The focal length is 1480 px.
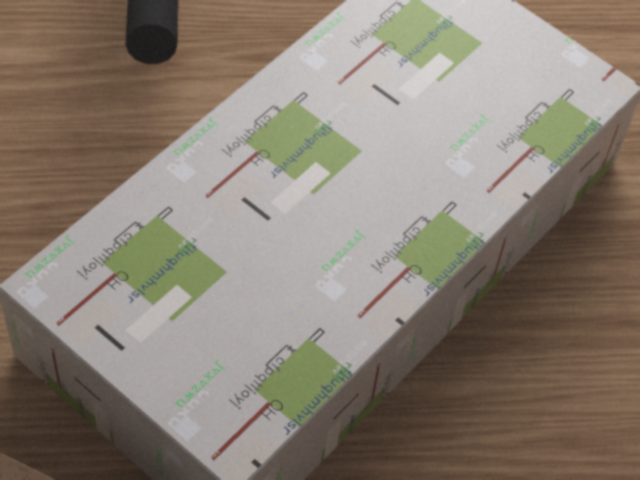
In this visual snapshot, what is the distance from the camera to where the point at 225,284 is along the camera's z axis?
0.57m

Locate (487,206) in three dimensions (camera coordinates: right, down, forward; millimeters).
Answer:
(68, -14, 598)

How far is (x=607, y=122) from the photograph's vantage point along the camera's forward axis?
626 mm

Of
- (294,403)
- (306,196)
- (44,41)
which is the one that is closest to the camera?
(294,403)

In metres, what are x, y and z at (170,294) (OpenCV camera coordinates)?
(-0.057, 0.021, 0.568)

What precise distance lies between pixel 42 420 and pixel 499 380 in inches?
7.44

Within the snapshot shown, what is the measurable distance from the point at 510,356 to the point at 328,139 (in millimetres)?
120

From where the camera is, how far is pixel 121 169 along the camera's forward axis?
26.25 inches

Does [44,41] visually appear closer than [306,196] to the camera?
No

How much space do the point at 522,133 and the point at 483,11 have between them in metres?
0.07

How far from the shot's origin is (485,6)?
0.66m

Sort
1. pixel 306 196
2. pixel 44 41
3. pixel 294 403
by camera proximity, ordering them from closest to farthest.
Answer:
1. pixel 294 403
2. pixel 306 196
3. pixel 44 41

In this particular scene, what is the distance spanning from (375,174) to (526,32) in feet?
0.34

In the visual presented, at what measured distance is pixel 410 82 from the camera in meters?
0.63

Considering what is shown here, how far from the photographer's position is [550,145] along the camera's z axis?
0.62m

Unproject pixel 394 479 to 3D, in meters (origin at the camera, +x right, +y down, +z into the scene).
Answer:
(0.030, 0.096, 0.592)

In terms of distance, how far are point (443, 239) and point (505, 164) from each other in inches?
1.84

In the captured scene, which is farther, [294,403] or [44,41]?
[44,41]

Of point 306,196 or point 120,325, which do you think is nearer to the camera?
point 120,325

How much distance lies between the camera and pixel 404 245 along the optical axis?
58.6 cm

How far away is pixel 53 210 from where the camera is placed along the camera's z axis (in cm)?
65.3

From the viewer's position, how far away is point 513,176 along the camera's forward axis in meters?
0.61

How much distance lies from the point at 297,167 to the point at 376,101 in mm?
49
